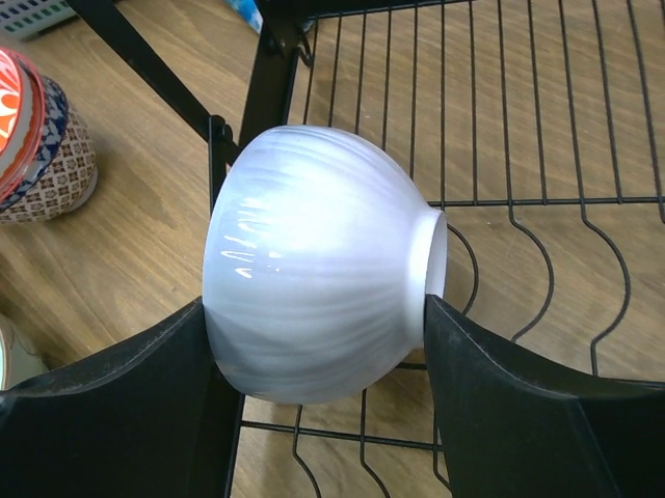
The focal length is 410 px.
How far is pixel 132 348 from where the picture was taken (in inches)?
3.82

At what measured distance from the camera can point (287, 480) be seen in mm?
226

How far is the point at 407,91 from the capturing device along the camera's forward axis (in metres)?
0.284

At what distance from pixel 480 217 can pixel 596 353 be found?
0.311 feet

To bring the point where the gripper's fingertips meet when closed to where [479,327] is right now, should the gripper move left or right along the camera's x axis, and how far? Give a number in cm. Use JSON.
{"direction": "right", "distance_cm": 4.5}

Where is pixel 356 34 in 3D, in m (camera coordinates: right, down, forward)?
(0.017, -0.166, 0.311)

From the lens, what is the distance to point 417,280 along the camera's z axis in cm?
13.2

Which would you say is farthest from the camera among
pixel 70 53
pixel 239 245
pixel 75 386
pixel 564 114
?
pixel 70 53

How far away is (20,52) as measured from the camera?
40.8 cm

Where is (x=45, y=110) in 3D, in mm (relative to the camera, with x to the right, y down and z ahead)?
(-182, -88, 253)

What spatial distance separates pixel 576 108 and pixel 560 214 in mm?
72

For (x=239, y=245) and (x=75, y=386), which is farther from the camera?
(x=239, y=245)

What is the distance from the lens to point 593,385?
0.223ft

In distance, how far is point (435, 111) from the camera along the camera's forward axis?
0.274 meters

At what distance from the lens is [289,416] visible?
0.236 m

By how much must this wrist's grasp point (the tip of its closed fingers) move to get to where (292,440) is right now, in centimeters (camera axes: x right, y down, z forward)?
(-1.8, 8.8, 8.3)

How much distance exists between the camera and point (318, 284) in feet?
0.400

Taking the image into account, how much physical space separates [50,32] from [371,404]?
0.468m

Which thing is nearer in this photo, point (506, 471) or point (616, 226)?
point (506, 471)

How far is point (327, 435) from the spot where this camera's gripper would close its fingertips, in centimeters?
11.0

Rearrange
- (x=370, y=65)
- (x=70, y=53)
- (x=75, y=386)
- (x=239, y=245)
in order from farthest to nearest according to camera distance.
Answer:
1. (x=70, y=53)
2. (x=370, y=65)
3. (x=239, y=245)
4. (x=75, y=386)

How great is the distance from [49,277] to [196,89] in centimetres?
18.8

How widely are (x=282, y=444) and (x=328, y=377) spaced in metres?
0.125

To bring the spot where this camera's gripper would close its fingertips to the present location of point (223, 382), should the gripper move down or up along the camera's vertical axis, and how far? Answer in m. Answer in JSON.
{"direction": "down", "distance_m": 0.044}

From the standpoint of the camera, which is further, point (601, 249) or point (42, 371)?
point (42, 371)

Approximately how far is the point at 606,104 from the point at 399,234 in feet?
0.661

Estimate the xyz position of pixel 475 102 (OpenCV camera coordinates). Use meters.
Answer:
(0.093, -0.099, 0.269)
